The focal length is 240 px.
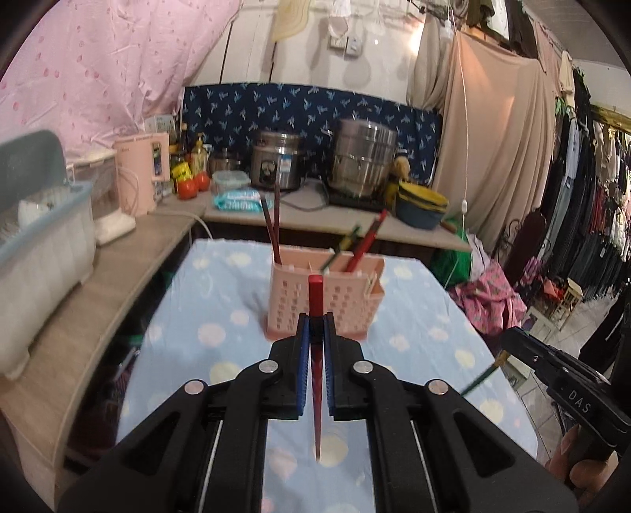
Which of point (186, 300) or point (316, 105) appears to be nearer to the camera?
point (186, 300)

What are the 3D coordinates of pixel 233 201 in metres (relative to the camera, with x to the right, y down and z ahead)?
(-0.279, -0.185, 0.775)

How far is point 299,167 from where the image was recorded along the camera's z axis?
3.368 ft

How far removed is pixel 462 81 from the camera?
874mm

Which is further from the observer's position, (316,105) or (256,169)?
(316,105)

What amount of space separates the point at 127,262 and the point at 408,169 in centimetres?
116.7

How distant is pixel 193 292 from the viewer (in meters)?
0.436

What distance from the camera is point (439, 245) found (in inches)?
34.15

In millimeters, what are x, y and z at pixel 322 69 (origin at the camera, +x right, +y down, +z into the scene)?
(38, -1041, 1060)

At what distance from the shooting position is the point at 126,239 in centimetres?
47.7

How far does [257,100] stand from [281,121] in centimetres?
17.7

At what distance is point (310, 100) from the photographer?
41.67 inches

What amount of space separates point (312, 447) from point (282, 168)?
38.00 inches

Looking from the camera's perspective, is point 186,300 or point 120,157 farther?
point 120,157

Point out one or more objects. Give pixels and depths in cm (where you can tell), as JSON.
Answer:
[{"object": "plastic bin", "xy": [40, 253]}, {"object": "wooden counter", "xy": [99, 292]}, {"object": "light blue spotted cloth", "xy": [221, 316], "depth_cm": 40.4}, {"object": "pink kettle", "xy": [142, 174], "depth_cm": 55.3}, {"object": "pink perforated utensil basket", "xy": [323, 304]}]

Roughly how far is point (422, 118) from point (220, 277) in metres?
1.295

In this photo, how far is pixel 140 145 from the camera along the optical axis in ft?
1.663

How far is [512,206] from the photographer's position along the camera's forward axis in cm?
107.8
